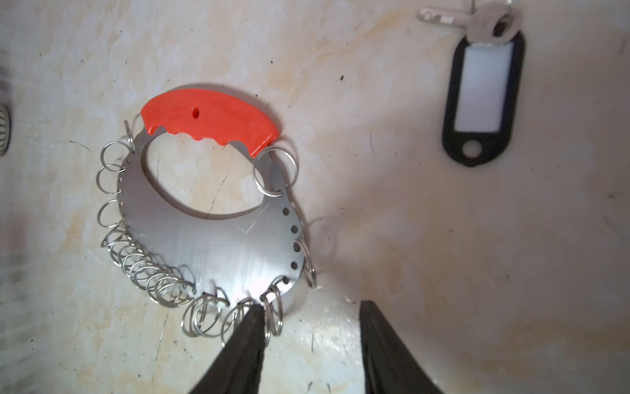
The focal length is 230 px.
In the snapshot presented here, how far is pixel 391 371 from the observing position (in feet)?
0.209

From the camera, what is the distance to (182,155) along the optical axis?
6.28 inches

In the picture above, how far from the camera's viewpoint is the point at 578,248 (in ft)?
0.260

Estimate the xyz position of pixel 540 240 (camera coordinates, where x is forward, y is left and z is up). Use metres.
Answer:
(0.083, -0.079, -0.014)

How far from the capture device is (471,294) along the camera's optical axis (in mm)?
93

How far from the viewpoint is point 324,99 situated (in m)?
0.115

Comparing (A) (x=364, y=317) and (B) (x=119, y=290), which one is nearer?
(A) (x=364, y=317)

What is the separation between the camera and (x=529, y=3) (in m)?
0.081

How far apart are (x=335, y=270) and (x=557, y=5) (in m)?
0.125

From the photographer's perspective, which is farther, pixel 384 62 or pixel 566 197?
pixel 384 62

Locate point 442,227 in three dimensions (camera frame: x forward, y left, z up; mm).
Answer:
(96, -51, -11)

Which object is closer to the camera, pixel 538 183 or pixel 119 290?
pixel 538 183

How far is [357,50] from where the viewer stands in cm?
10.7

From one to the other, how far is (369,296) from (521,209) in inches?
2.65

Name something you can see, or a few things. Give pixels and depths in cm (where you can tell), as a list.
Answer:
- black tag (483, 93): 8.7 cm
- keyring (220, 245)

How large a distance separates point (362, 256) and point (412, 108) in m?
0.065

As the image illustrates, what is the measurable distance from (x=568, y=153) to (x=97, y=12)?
33.9 centimetres

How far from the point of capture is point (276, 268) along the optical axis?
129mm
